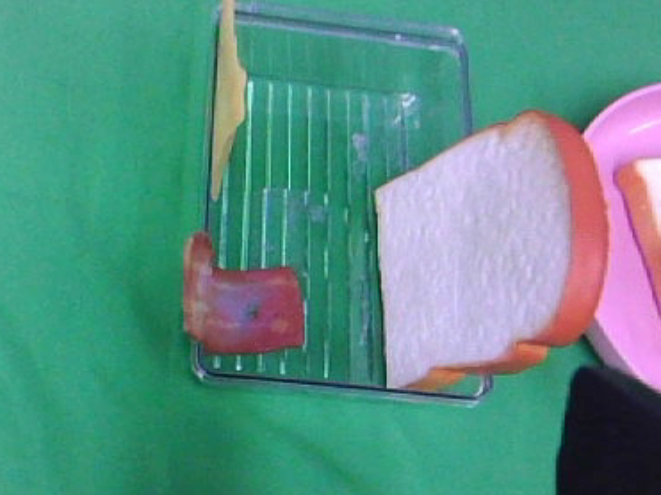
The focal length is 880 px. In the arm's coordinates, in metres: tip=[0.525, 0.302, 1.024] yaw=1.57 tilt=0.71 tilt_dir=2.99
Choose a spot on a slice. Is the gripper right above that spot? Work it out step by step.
Slice: at (496, 228)
Where the gripper would land: (103, 487)
Error right in the image ~ 0.152 m
Error up in the image ~ 0.102 m
Image right, in the arm's axes = (cos(yaw), sin(yaw)) = (cos(1.57), sin(1.57)) = (0.001, 1.000)
Image up, in the arm's axes = (-sin(yaw), cos(yaw)) = (-1.000, 0.001)
Move = error right * image right + error up * image up = 0.152 * (0.001, 1.000) + 0.102 * (-1.000, 0.001) = (-0.102, 0.152) m
New position = tip + move = (0.525, 0.302) + (-0.102, 0.152) = (0.423, 0.454) m
Length of the move = sqrt((-0.102)**2 + 0.152**2) = 0.183 m
Lined up (within 0.02 m)? 0.183 >= 0.02, so no
